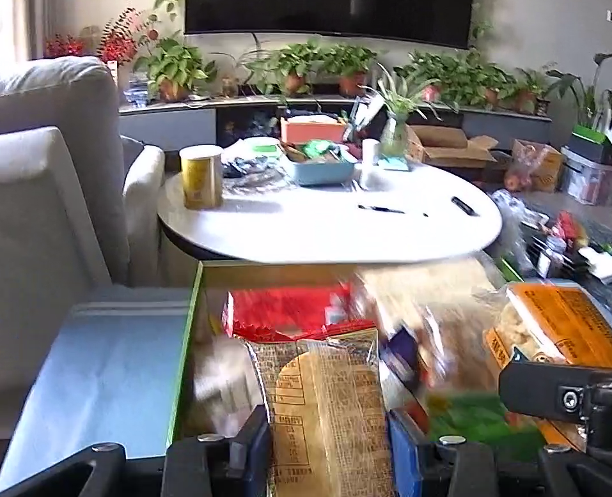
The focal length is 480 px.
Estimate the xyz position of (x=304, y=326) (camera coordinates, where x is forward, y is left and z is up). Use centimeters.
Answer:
(31.1, 0.1, -5.1)

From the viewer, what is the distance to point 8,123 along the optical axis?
435mm

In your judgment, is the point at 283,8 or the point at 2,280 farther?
the point at 283,8

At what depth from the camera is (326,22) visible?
2.266m

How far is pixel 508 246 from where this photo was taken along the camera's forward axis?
904mm

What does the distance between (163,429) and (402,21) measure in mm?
2521

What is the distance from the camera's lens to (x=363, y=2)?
7.369ft

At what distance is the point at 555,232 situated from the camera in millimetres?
1049

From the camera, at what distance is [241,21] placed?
2.184 m

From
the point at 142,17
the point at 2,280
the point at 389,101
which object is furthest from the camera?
the point at 142,17

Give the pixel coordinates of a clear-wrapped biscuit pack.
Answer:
(327, 435)

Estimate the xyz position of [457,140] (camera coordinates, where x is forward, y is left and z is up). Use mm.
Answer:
(2382, -783, 582)

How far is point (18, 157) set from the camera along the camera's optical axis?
38.7 cm

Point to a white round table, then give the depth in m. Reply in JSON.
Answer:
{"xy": [327, 228], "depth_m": 0.852}

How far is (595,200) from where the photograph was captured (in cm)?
237.1

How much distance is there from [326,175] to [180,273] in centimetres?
38.4

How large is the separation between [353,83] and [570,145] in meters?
1.303

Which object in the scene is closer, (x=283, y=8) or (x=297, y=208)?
(x=297, y=208)

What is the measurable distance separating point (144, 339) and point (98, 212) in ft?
0.815
